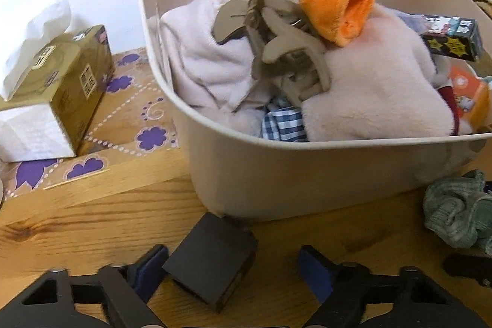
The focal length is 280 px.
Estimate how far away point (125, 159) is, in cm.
21.4
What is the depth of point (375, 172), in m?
0.105
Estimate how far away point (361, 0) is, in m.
0.105
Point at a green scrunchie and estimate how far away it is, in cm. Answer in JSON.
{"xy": [464, 216], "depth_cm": 13.5}
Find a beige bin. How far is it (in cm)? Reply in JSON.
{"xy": [310, 171], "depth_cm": 9.2}
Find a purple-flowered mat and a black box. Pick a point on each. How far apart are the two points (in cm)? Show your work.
Purple-flowered mat: at (146, 126), depth ≈ 23.5 cm
Black box: at (211, 269), depth ≈ 13.2 cm
Difference across the image ≈ 11.3 cm
Depth difference = 23.5 − 13.2 = 10.3 cm
Straight-line distance = √(difference across the image² + depth difference²) = √(11.3² + 10.3²) = 15.3 cm
